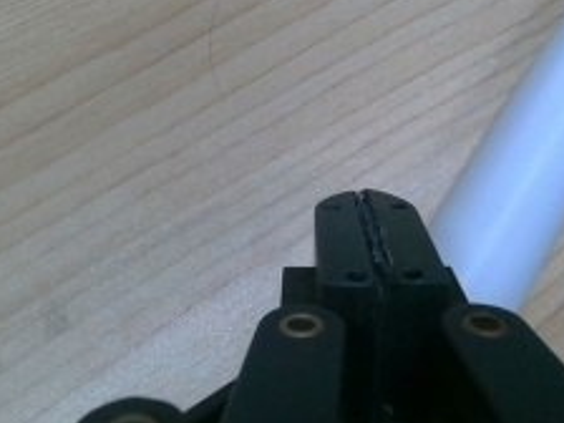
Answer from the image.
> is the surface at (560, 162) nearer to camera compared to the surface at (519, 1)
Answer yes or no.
Yes.
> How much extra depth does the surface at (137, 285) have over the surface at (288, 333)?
6.0 centimeters.
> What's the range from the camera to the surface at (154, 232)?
13.4 centimeters.
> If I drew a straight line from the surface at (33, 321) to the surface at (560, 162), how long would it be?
12.9 centimeters.
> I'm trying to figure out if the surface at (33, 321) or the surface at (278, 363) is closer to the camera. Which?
The surface at (278, 363).
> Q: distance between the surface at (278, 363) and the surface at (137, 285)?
7.3 centimeters.
